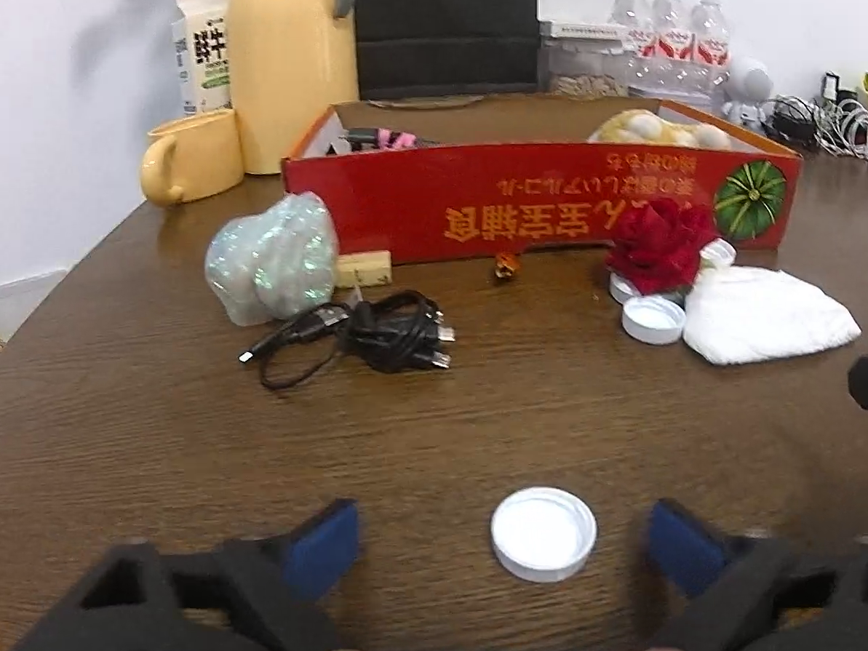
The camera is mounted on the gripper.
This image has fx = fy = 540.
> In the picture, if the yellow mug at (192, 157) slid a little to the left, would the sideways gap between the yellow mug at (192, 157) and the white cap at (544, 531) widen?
yes
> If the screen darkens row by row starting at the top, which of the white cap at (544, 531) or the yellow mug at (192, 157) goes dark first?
the yellow mug
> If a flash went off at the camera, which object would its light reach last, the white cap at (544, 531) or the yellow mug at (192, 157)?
the yellow mug
